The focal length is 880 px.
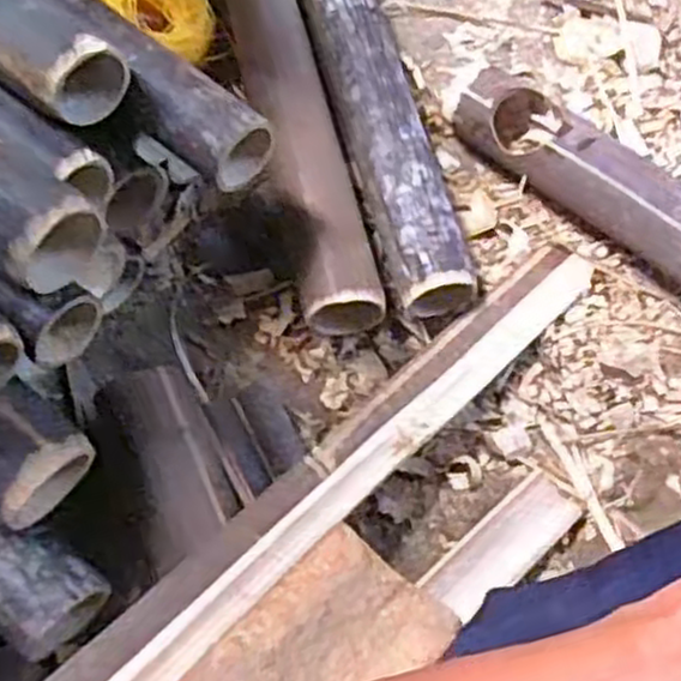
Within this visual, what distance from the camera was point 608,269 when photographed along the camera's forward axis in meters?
0.765

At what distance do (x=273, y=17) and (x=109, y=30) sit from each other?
20.4cm

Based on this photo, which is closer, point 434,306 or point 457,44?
point 434,306

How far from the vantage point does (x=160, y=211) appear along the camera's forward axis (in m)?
0.809

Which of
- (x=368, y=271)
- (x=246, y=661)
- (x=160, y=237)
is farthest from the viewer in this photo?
(x=160, y=237)

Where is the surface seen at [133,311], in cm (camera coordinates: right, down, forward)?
(-17.8, -2.7, 79.1)

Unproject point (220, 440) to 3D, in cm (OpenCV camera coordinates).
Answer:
(-9.4, 7.8, 71.9)

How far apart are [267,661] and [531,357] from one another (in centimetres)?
32.1

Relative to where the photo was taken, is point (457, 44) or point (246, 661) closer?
point (246, 661)

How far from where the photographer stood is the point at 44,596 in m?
0.596

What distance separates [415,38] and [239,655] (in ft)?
1.972

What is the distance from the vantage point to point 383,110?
0.760 m

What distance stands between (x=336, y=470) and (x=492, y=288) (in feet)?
0.713

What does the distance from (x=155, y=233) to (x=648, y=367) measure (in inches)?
17.70

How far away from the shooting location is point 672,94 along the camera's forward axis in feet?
2.713

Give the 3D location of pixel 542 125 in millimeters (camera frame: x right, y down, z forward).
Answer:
(187, -200, 794)

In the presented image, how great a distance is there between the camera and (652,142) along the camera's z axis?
814 mm

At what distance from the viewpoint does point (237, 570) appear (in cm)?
62.6

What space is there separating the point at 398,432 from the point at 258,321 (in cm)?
17.9

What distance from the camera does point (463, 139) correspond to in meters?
0.810

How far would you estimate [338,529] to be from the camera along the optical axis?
63.0cm

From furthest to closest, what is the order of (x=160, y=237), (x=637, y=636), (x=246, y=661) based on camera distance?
1. (x=160, y=237)
2. (x=246, y=661)
3. (x=637, y=636)
